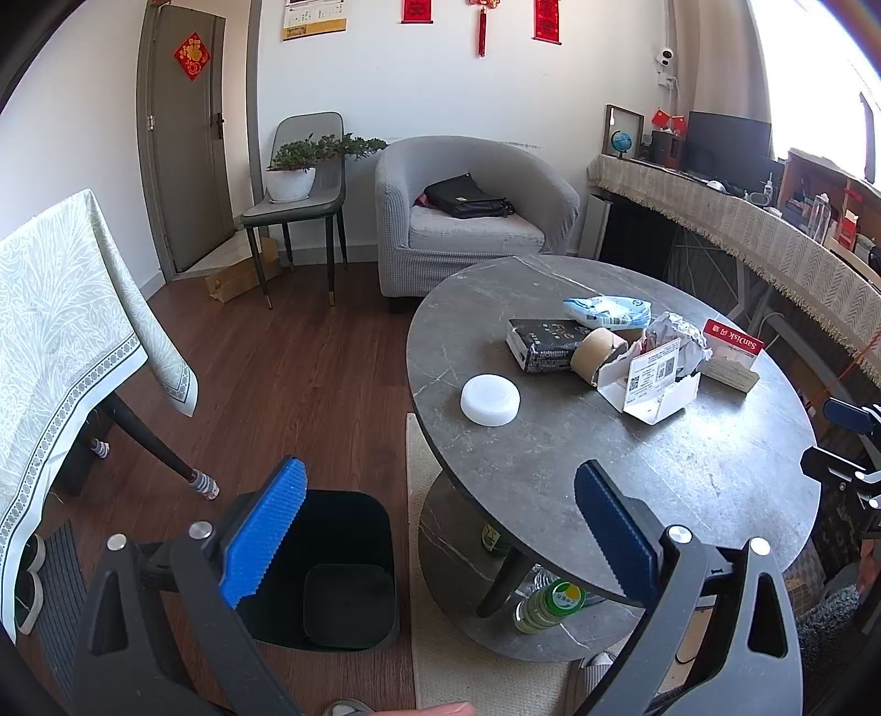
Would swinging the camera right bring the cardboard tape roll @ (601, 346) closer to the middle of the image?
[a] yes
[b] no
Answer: a
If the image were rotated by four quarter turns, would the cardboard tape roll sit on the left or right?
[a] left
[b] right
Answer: b
